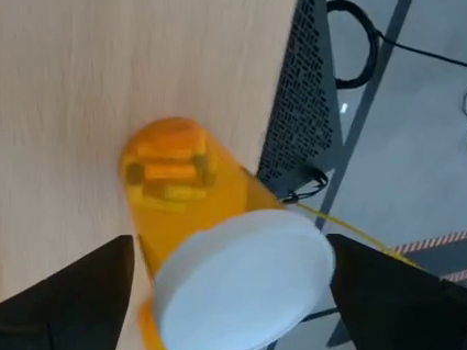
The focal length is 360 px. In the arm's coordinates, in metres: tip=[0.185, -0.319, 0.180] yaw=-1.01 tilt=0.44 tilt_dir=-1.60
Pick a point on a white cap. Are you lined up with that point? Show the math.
White cap: at (244, 277)
Where the gripper would land: (228, 247)
Offset right in the picture ≈ -0.011 m, after correcting for the viewing angle (in raw pixels, the point is right of the landing spot)
Offset up in the picture ≈ 0.019 m, after correcting for the viewing angle (in raw pixels, the point is below the landing spot)
Picture right, in the arm's axes = (cos(yaw), sin(yaw)) = (cos(-1.01), sin(-1.01)) = (0.532, -0.847)
Picture up, in the arm's axes = (-sin(yaw), cos(yaw)) = (0.847, 0.532)
Move = offset right × picture right + offset up × picture up = -0.011 × (0.532, -0.847) + 0.019 × (0.847, 0.532) = (0.010, 0.019) m
Target = tip + move = (0.185, -0.319) + (0.010, 0.019) = (0.195, -0.300) m
Distance to move = √(0.010² + 0.019²) = 0.021 m
Lined up (within 0.02 m)? 0.021 ≥ 0.02, so no
